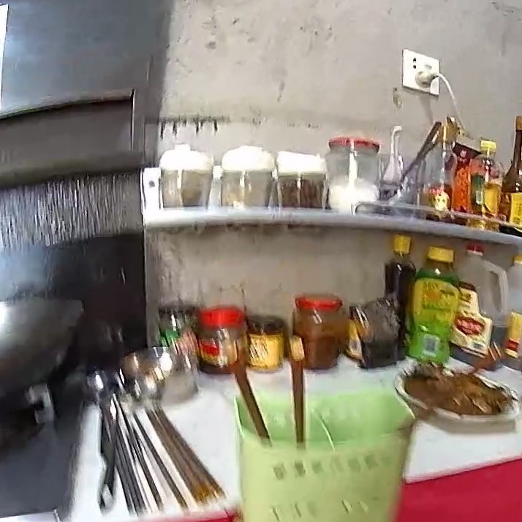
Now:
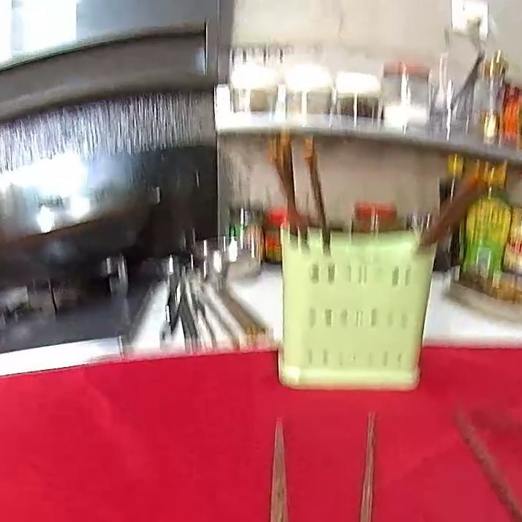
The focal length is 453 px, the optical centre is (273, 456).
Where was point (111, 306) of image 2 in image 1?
[39, 447]
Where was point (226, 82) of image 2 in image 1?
[154, 165]
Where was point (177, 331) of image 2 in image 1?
[116, 489]
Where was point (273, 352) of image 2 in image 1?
[228, 519]
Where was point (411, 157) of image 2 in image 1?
[355, 236]
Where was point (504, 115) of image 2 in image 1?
[455, 185]
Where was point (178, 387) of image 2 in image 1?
out of view
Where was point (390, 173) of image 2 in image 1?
[332, 256]
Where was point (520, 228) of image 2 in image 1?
[469, 306]
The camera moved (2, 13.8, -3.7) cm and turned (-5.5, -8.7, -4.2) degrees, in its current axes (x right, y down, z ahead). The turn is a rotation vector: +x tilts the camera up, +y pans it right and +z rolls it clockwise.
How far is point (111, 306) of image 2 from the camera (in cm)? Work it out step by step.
In image 1: (39, 447)
Lens distortion: too large to triangulate
Depth by eye: about 61.8 cm
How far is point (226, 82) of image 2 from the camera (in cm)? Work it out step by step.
In image 1: (154, 165)
Lens distortion: too large to triangulate
Depth by eye: about 60.8 cm
